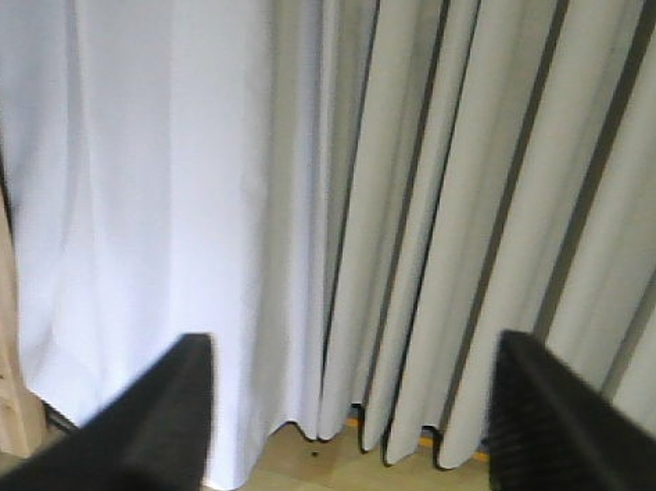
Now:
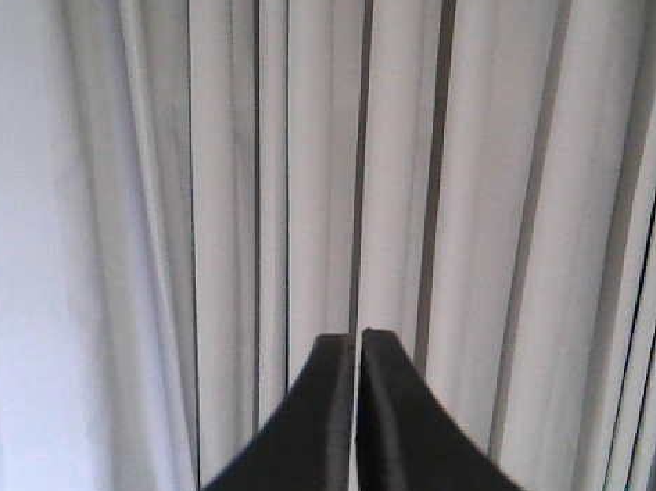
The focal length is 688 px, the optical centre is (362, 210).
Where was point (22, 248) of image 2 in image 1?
[208, 128]
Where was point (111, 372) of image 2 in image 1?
[267, 248]
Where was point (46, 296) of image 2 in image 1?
[223, 173]
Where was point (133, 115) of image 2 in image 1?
[322, 17]
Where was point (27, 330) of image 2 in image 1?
[203, 199]
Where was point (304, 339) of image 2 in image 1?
[443, 254]
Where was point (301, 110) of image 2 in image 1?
[486, 35]
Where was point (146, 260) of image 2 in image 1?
[311, 153]
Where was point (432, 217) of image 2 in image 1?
[597, 162]
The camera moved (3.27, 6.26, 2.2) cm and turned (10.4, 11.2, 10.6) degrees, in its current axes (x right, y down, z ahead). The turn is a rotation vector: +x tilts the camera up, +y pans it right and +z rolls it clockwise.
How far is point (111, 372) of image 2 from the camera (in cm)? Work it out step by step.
Same point in image 1: (267, 248)
Lens distortion: small
With the camera's turn undone = (267, 248) rotated by (-10.4, -11.2, -10.6) degrees = (141, 412)
Shift in y = 412 - 372 = 40 px
Pixels from centre = 412 - 210 = 202 px
Depth = (focal length * move down - pixels from centre * move ahead) / shift = (688 * 6.26 - 202 * 2.2) / 40 = (4306.88 - 444.4) / 40 = 3862.48 / 40 = 96.6 cm
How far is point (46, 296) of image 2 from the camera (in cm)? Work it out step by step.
Same point in image 1: (223, 173)
Lens distortion: small
With the camera's turn undone = (223, 173) rotated by (-10.4, -11.2, -10.6) degrees = (81, 341)
Shift in y = 341 - 296 = 45 px
Pixels from centre = 341 - 210 = 131 px
Depth = (focal length * move down - pixels from centre * move ahead) / shift = (688 * 6.26 - 131 * 2.2) / 45 = (4306.88 - 288.2) / 45 = 4018.68 / 45 = 89.3 cm
